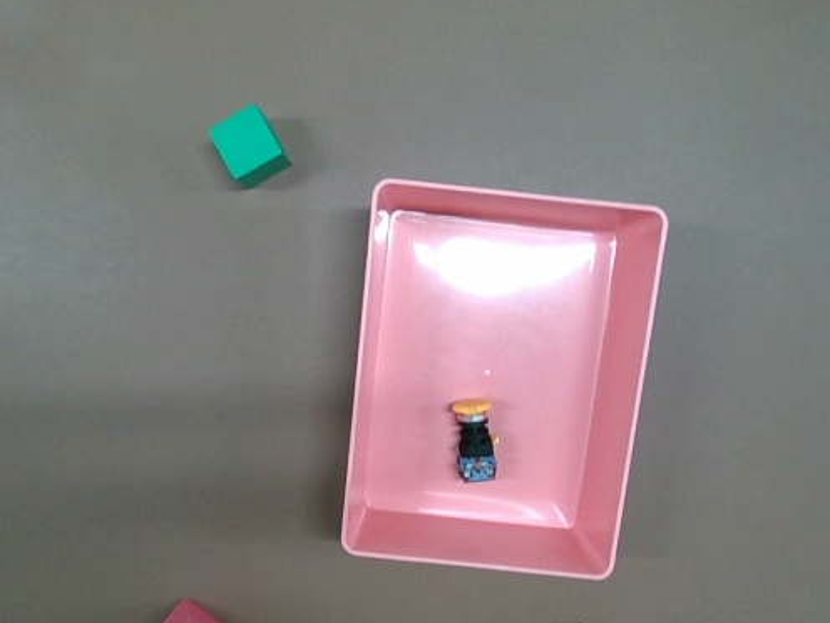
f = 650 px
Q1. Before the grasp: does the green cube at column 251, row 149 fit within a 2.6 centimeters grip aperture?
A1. No.

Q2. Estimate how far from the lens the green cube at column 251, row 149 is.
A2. 0.568 meters or so.

